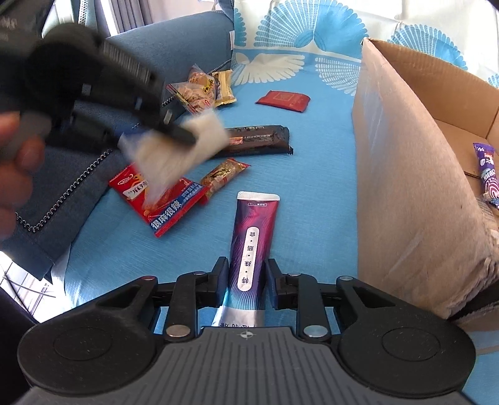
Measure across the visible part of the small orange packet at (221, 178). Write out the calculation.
True size ≈ 2.1 cm
Edge pixels: (213, 169), (226, 184)
Apparent size = √((226 − 213)² + (184 − 169)²) = 20 px
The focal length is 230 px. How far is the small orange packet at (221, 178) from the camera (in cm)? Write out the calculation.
Distance from the camera = focal length × true size ÷ apparent size = 230 × 2.1 ÷ 20 = 24.1 cm
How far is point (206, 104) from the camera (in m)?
0.335
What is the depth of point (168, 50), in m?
0.294
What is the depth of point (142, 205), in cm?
21.8
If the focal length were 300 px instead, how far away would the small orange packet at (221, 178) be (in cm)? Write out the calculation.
Distance from the camera = focal length × true size ÷ apparent size = 300 × 2.1 ÷ 20 = 31.5 cm
